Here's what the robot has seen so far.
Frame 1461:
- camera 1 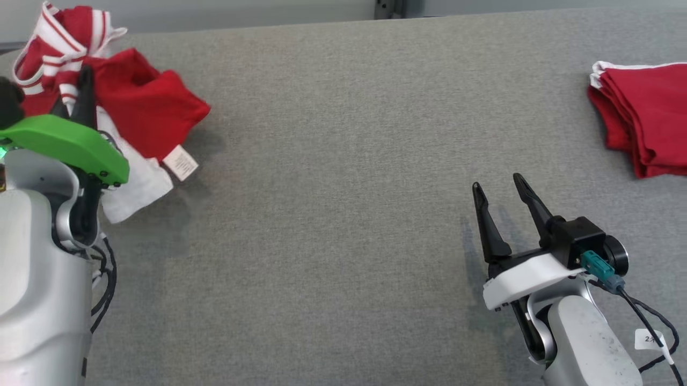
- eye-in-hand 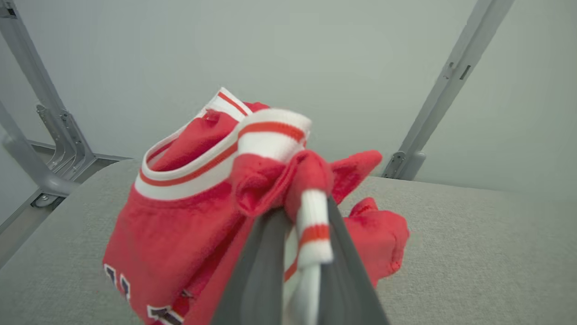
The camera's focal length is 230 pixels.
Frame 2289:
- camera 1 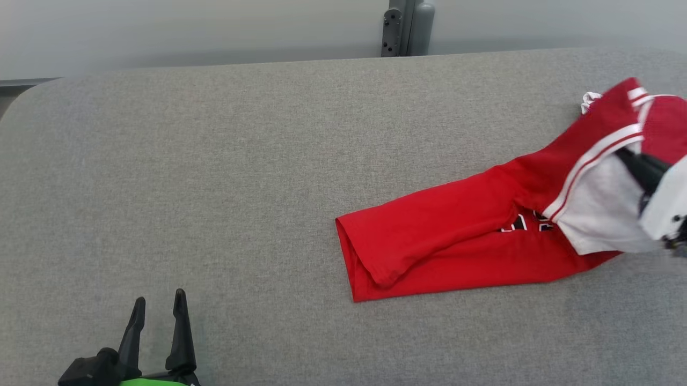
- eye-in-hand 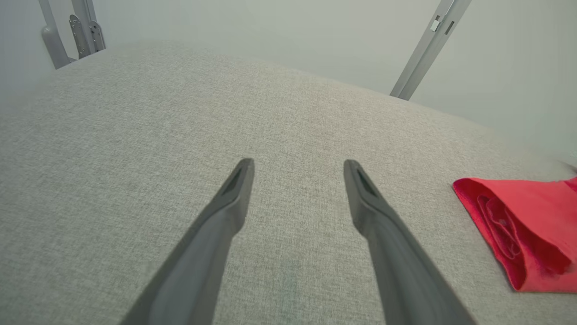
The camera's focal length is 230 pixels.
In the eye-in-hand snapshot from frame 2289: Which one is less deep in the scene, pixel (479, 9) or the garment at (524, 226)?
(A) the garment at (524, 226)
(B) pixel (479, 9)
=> (A) the garment at (524, 226)
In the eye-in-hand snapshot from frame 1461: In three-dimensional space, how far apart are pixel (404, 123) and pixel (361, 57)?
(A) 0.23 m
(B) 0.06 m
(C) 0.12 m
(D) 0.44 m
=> (A) 0.23 m
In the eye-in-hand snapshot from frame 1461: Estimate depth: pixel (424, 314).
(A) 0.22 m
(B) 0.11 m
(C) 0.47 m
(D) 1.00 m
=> (A) 0.22 m
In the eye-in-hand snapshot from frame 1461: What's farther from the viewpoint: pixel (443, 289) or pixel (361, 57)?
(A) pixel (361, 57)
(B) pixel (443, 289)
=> (A) pixel (361, 57)
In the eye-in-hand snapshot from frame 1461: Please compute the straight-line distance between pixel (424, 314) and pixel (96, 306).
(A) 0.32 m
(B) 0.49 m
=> (A) 0.32 m
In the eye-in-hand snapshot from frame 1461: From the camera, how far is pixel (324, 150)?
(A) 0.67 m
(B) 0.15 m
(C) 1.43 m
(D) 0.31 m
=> (A) 0.67 m
